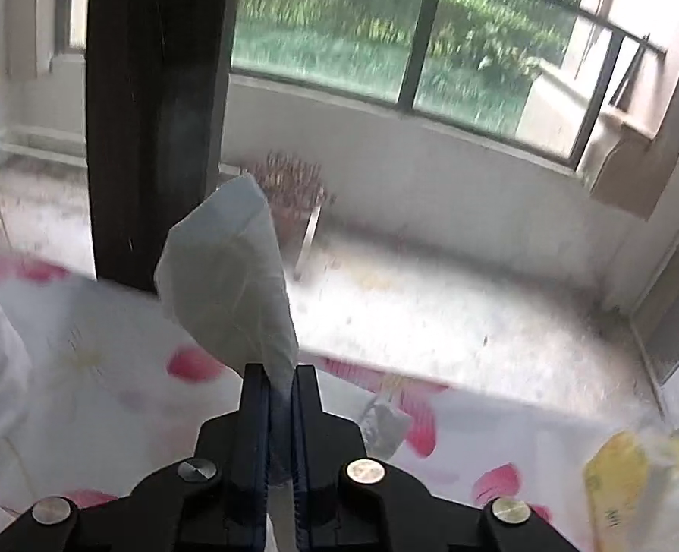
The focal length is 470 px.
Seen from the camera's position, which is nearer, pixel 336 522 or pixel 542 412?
pixel 336 522

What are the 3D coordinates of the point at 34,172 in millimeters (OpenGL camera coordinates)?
(-1305, 447, -1666)

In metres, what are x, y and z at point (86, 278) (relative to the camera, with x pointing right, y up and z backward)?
(-0.214, -0.003, -0.354)

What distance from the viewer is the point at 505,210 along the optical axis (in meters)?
1.755

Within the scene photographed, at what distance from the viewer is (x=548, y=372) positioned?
5.043ft

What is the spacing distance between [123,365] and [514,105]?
1.755 meters

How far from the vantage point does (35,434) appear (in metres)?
0.237

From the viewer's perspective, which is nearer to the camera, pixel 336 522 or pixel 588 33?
pixel 336 522

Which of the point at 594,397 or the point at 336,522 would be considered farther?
the point at 594,397

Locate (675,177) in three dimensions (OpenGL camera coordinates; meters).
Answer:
(1.376, 0.377, -1.496)

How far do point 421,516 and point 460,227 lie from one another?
1.827 metres

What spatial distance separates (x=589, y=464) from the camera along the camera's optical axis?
278mm

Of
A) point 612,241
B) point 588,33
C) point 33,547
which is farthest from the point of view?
point 612,241

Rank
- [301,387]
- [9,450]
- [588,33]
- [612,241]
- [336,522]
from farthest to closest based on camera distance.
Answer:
[612,241] > [588,33] > [9,450] > [301,387] > [336,522]

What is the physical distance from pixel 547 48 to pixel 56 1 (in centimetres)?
198.6

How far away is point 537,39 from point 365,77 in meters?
0.691

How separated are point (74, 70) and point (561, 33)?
193.3 centimetres

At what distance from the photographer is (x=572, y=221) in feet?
5.688

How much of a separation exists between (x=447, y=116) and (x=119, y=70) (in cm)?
158.4

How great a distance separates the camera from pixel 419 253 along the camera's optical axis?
191.6 centimetres

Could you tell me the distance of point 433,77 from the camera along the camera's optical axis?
161.9cm

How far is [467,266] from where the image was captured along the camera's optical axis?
76.02 inches

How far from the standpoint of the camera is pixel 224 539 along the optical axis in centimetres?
6.6
